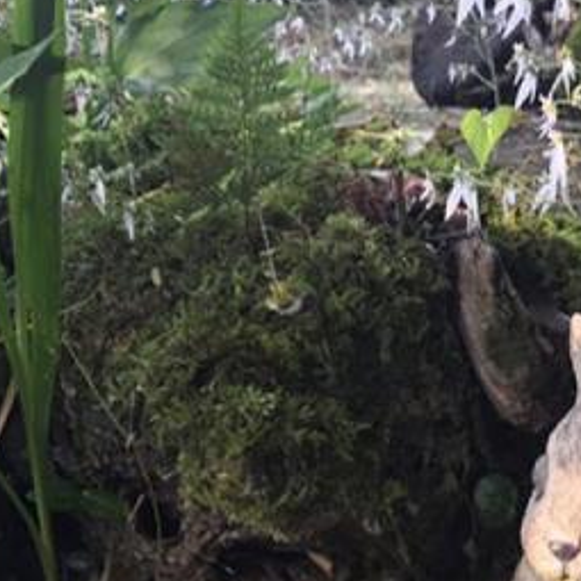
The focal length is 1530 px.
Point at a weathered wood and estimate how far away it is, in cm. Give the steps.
Pixel: (509, 342)
Endpoints: (461, 242), (550, 427)
Span in pixels = sqrt((550 - 461)**2 + (427 - 242)**2) = 205 px
Real span ~ 7.0 cm
Distance = focal length * real span / span in pixels = 1530 * 7.0 / 205 = 52.2 cm
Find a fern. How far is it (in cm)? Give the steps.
Pixel: (251, 117)
Endpoints: (244, 224), (267, 14)
Span in pixels = sqrt((267 - 244)**2 + (224 - 14)**2) = 211 px
Real span ~ 7.2 cm
Distance = focal length * real span / span in pixels = 1530 * 7.2 / 211 = 52.2 cm
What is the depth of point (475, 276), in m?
0.528
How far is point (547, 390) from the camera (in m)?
0.528
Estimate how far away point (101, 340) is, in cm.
52.3
